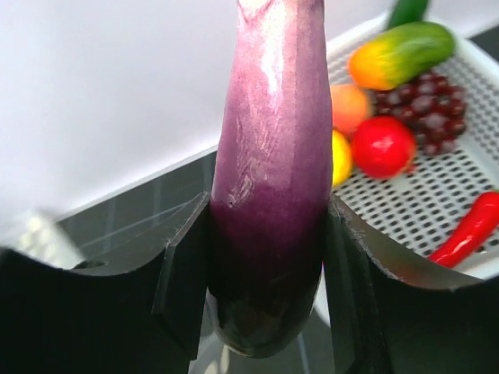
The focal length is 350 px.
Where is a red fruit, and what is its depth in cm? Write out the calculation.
Position in the image: (383, 147)
Opposite edges: (357, 129), (408, 166)
Apparent size = √((408 − 357)² + (166 − 129)²) = 63 px
Physical size ≈ 7.3 cm
Distance from the camera = focal length × physical size / apparent size = 350 × 7.3 / 63 = 40.6 cm
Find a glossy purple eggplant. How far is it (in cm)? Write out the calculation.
Position in the image: (272, 128)
Opposite edges: (218, 145), (331, 158)
Apparent size = √((331 − 218)² + (158 − 145)²) = 114 px
Physical size ≈ 3.8 cm
Distance from the camera = focal length × physical size / apparent size = 350 × 3.8 / 114 = 11.7 cm
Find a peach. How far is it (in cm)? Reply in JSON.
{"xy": [349, 108], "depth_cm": 44.3}
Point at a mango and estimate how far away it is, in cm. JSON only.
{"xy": [403, 53], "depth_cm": 39.5}
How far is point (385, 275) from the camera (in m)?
0.065
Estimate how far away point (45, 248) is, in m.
0.654
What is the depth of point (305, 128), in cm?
11.0
